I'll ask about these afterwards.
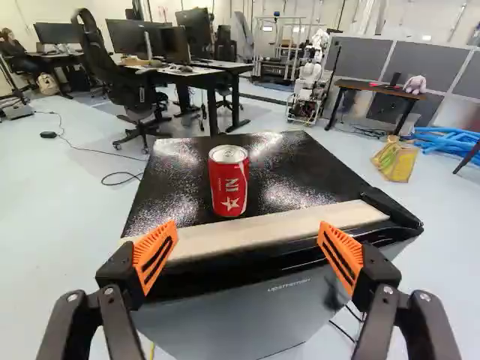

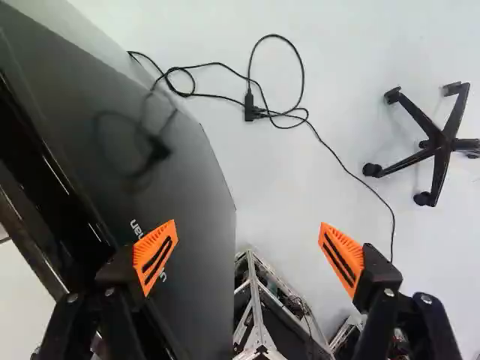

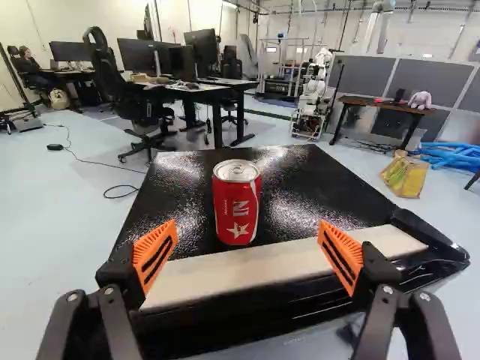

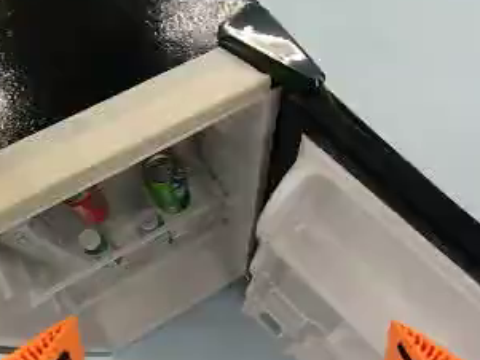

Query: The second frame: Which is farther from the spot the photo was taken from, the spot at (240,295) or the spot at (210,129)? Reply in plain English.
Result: That would be the spot at (210,129).
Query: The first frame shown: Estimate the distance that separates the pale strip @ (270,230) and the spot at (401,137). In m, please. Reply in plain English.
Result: Close to 3.33 m.
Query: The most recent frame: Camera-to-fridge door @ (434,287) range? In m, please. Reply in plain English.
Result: Around 0.32 m.
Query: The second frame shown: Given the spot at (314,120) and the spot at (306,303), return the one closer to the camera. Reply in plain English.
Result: Should be the spot at (314,120).
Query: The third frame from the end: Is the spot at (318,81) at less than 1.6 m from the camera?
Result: yes
